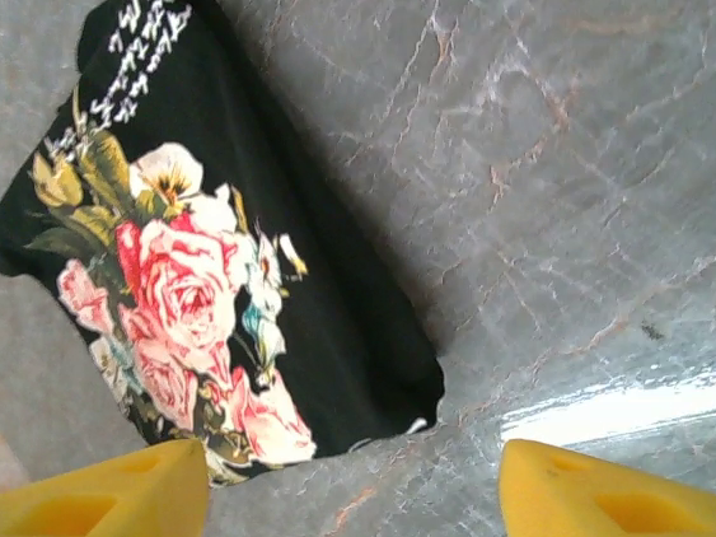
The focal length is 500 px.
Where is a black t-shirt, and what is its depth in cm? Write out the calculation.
Position in the image: (246, 325)
Opposite edges: (76, 86), (312, 457)
Span in pixels = sqrt((312 - 76)^2 + (457 - 86)^2) = 440 px
Physical span ≈ 20.3 cm
Distance = focal length * physical span / span in pixels = 500 * 20.3 / 440 = 23.1 cm
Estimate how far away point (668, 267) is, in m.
0.163
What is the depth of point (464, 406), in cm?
22.7
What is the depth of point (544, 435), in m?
0.210
